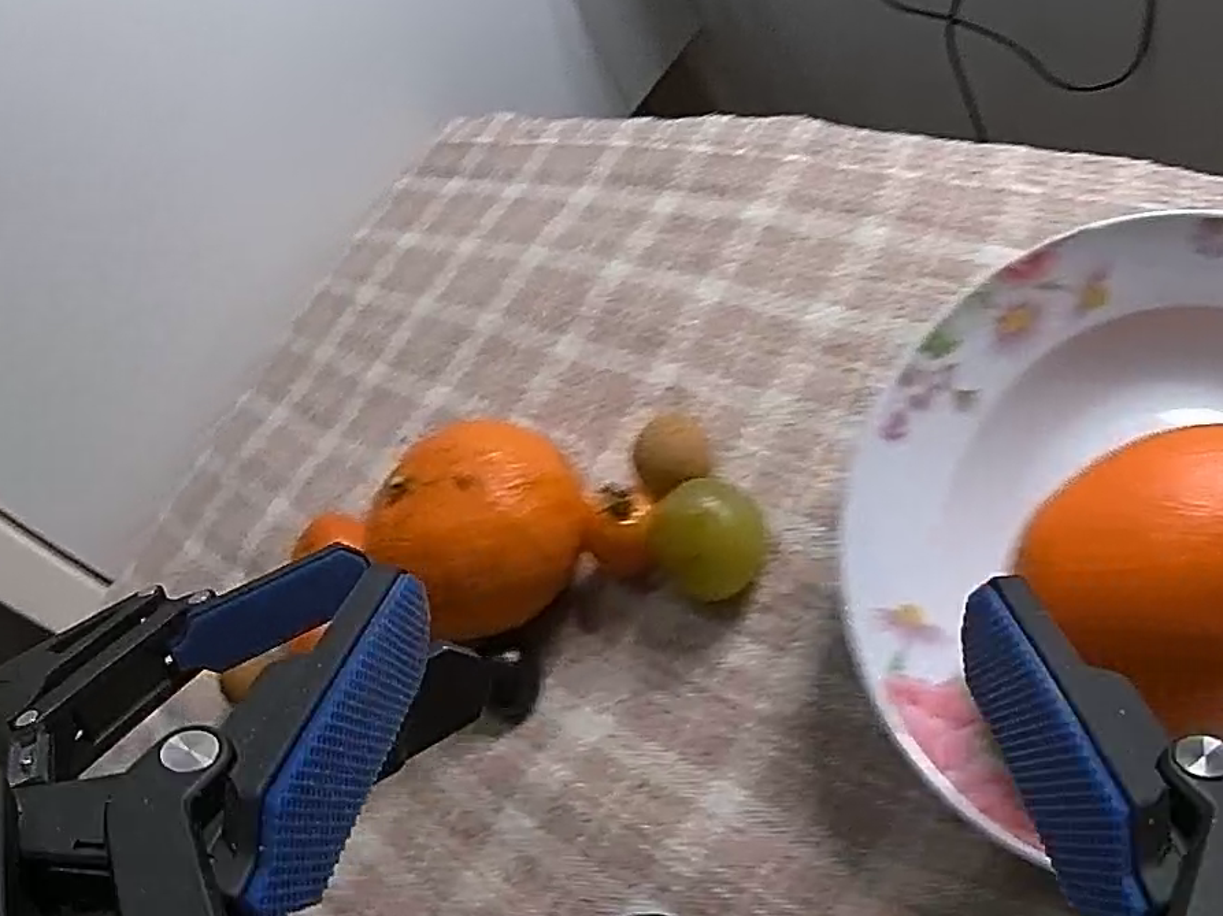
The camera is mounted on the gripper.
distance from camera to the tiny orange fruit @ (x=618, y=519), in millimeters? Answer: about 244 mm
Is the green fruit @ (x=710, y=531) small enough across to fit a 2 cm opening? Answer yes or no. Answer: no
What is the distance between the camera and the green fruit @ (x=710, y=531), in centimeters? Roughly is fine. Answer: about 23 cm
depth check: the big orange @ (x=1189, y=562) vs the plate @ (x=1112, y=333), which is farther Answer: the plate
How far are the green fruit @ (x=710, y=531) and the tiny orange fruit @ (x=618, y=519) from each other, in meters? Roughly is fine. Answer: about 0.03 m
